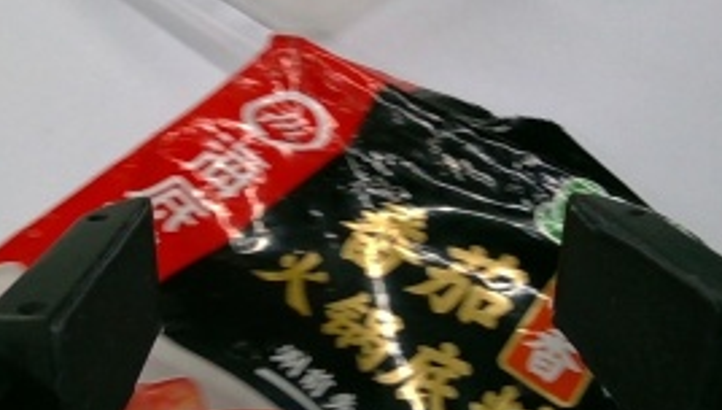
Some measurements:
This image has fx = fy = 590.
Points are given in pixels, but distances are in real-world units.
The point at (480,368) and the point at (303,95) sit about 9.8 centimeters from each other.
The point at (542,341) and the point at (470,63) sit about 13.7 centimeters from each other.
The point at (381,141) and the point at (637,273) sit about 10.2 centimeters from each other.
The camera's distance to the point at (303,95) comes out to 18.4 centimeters.
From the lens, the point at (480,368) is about 13.5 centimeters away.
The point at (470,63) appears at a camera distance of 24.1 centimeters.
